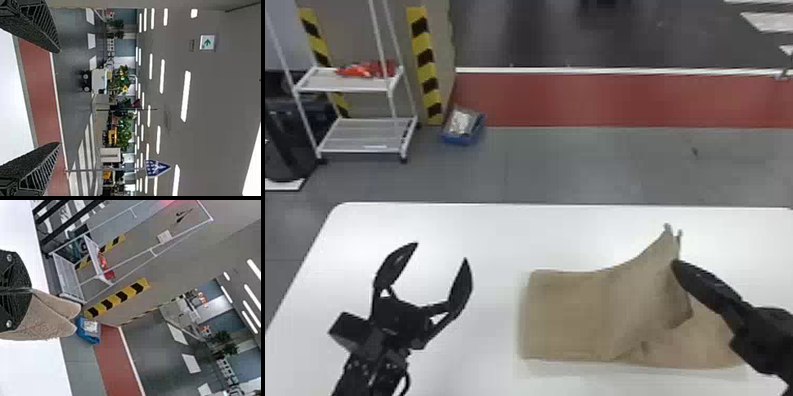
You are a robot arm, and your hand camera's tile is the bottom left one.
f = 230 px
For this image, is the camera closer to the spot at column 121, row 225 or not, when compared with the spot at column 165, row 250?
no
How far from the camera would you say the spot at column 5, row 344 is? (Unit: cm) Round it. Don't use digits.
forty-four centimetres
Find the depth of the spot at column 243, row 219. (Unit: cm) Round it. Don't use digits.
two hundred five centimetres
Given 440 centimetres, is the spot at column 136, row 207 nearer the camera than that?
yes
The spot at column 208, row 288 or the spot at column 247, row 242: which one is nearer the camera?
the spot at column 247, row 242
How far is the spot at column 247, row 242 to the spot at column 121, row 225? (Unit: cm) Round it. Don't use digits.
one hundred thirty-one centimetres
